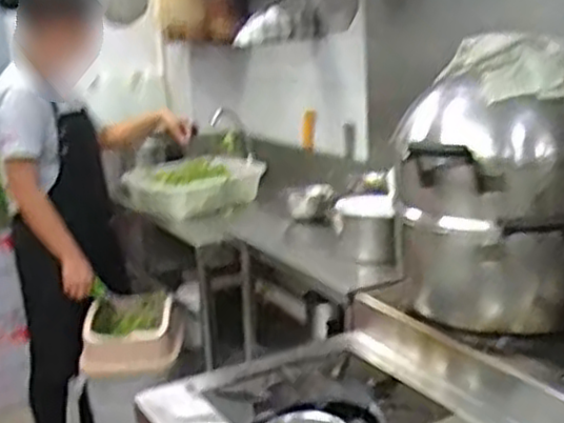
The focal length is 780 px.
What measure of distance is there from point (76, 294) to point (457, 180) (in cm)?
142.7

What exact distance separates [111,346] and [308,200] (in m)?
0.69

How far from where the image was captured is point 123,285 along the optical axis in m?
2.74

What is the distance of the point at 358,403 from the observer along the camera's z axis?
131.5cm

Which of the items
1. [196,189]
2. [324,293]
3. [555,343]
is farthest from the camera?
[196,189]

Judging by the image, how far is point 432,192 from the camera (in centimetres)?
134.2

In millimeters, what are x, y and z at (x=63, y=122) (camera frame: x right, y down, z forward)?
(-617, -252, 2216)

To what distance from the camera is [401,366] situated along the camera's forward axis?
1.39 metres

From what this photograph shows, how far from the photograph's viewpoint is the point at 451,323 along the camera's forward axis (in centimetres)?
137.9

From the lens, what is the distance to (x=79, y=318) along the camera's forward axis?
91.29 inches

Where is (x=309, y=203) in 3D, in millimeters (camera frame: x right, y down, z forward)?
(81, -23, 2240)

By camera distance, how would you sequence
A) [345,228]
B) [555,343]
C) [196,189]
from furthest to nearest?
[196,189] → [345,228] → [555,343]

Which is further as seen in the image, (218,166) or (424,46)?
(218,166)

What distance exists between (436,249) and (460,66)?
1.067 ft

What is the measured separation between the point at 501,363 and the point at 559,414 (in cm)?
11.9

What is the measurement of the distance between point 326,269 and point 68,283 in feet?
2.67

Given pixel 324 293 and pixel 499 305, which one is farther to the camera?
pixel 324 293

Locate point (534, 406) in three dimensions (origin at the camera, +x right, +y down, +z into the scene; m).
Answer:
(0.406, 0.315, 1.240)

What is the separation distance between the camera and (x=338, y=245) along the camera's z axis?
80.37 inches

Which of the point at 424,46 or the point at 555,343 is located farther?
the point at 424,46

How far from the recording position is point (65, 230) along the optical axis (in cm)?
232.8

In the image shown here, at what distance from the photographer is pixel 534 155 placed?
1263 millimetres

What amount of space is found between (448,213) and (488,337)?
22.3 centimetres
